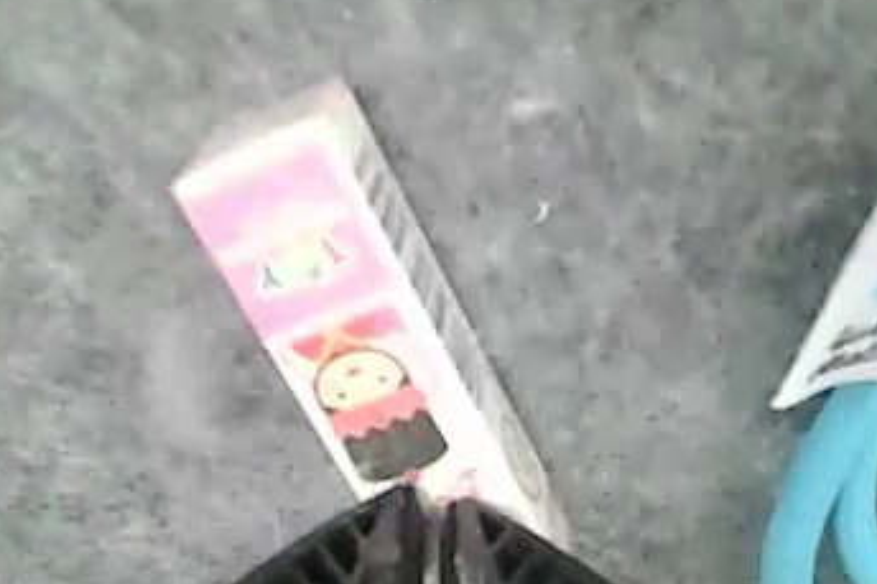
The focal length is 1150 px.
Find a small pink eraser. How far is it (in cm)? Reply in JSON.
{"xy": [297, 207], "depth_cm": 10.4}
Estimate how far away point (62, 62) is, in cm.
11.0
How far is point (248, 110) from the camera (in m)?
0.11
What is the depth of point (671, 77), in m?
0.11
